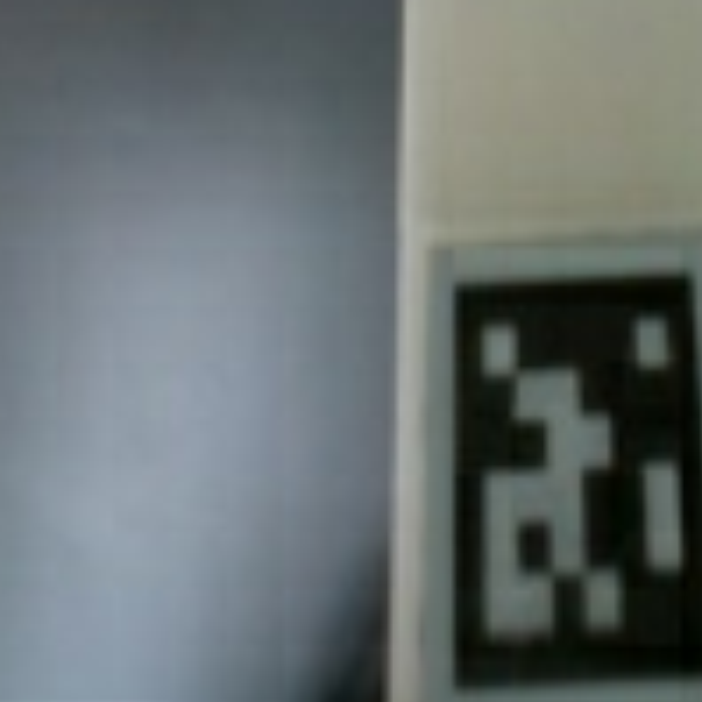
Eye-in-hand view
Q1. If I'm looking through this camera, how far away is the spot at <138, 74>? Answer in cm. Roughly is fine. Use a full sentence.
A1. Relative to the camera, the spot at <138, 74> sits at a depth of 30 cm.

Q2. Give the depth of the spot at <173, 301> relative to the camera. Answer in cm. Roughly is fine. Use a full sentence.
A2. The spot at <173, 301> is at a depth of 34 cm.

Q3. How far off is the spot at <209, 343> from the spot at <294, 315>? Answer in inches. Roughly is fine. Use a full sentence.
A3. From the spot at <294, 315> to the spot at <209, 343> it is 1 in.

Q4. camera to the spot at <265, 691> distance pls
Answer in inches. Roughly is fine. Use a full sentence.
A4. Measured from the camera, the spot at <265, 691> is 18 in away.

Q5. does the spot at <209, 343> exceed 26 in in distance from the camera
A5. No.

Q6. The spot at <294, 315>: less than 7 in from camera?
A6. No.

